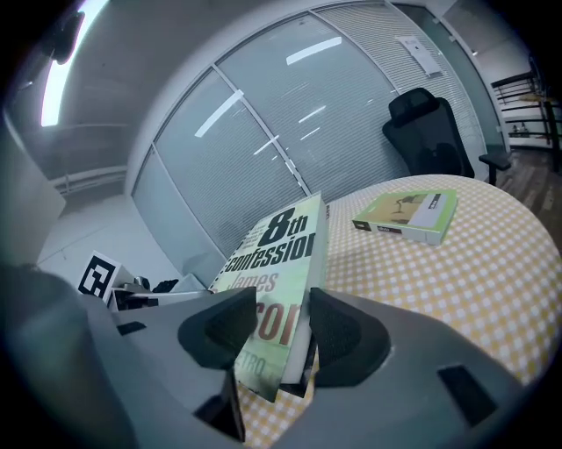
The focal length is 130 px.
Prompt: Calculate the distance from the spot at pixel (371, 251) to the book at (279, 246). Report lengths in inches. Number only.
Response: 9.3

Prompt: From the spot at pixel (320, 177), how far is the spot at pixel (236, 106) (inches)? Number only.
Response: 35.1

Prompt: Would you say the spot at pixel (313, 212) is behind the spot at pixel (325, 297), depth-wise, from the camera's view? Write 1 for yes and 0 for no.
Response: 1

